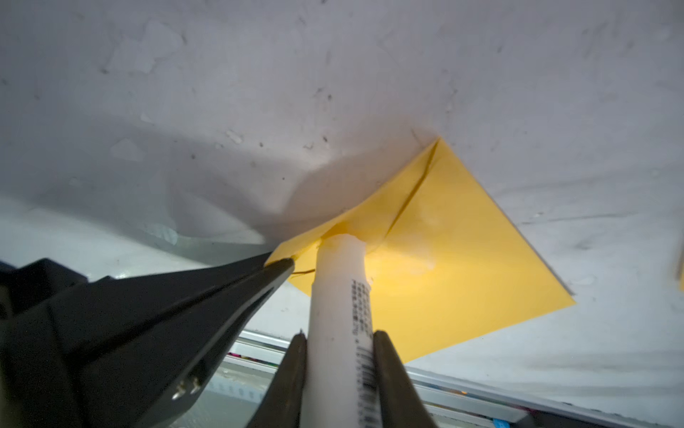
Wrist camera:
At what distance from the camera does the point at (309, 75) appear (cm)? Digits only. 8.5
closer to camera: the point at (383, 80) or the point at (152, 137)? point at (383, 80)
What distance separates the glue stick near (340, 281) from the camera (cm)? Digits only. 9.6
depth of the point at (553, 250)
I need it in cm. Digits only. 10.9
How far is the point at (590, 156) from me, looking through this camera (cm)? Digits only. 8.6
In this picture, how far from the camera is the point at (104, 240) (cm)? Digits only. 15.1
